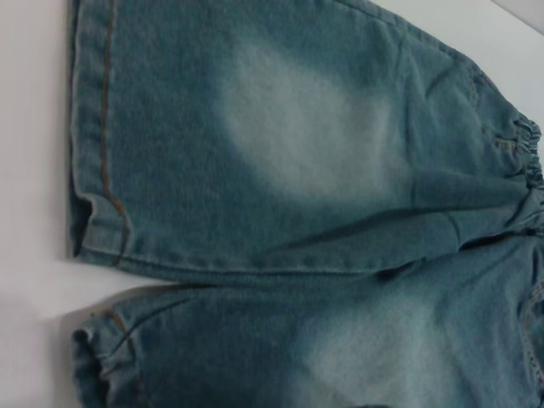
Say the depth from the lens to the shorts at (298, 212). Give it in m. I'd say 0.297 metres.
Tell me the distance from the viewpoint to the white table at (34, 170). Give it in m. Somewhere near 0.202 metres.
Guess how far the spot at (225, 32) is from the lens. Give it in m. I'd estimate 0.291 metres.
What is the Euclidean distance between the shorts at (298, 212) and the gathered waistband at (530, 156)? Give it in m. Roughly 0.382 metres.
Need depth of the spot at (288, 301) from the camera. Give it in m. Looks like 0.272 metres.
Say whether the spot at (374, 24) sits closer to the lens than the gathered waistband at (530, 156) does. Yes.
